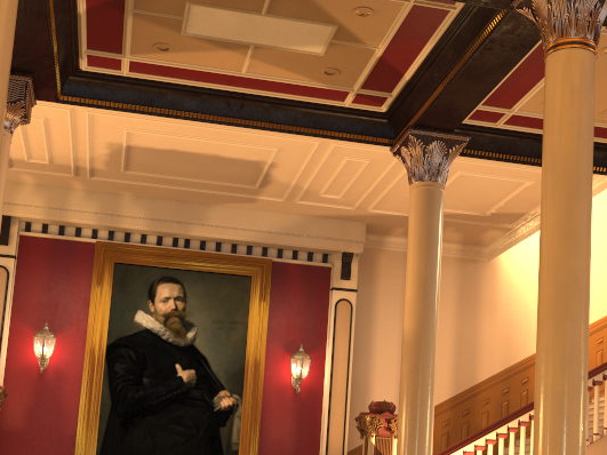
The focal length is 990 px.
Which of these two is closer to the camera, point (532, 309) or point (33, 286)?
point (33, 286)

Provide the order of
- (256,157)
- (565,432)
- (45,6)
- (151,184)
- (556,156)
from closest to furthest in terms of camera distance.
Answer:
1. (565,432)
2. (556,156)
3. (45,6)
4. (256,157)
5. (151,184)

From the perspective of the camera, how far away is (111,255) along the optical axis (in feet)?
46.7

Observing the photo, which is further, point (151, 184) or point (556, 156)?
point (151, 184)

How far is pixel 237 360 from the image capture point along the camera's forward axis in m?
14.2

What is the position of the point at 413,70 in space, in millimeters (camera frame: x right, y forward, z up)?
(1016, 9565, 1445)

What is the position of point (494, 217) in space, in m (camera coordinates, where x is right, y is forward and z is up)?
(2.72, 14.22, 0.13)

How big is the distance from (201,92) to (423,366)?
140 inches

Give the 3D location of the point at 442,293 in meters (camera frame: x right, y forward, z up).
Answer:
(2.19, 15.40, -1.02)

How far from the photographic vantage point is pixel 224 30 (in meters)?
9.10

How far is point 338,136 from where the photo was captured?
10.6 m

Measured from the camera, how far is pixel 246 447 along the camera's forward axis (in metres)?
13.9

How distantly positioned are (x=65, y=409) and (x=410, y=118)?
659cm

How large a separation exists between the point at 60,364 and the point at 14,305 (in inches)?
40.5

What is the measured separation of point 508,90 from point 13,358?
767cm

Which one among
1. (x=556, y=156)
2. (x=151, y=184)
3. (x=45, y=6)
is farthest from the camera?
(x=151, y=184)

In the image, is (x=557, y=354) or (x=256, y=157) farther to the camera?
(x=256, y=157)

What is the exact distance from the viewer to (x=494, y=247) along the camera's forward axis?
15501mm

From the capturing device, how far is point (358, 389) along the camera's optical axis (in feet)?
48.3

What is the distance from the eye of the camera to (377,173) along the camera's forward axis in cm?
1273

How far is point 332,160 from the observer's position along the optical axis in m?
12.4

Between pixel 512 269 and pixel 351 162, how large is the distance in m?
4.54

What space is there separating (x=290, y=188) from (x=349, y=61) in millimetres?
4026
